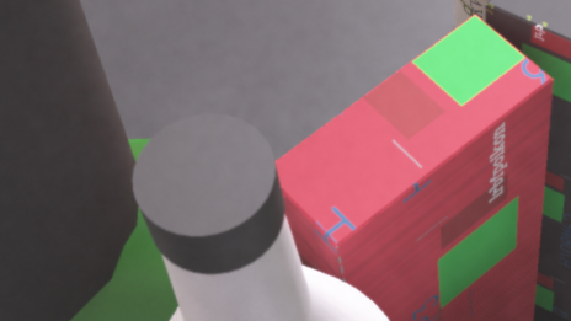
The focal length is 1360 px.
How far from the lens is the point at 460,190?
1.413ft

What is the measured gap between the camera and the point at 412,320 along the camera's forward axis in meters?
0.477

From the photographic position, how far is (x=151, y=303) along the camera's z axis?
454mm

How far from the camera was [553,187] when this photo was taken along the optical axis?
50.0 centimetres

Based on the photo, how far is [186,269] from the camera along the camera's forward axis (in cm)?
29.2

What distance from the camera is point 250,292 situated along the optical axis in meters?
0.301

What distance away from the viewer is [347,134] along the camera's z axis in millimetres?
419

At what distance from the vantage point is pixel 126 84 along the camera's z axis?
0.678m
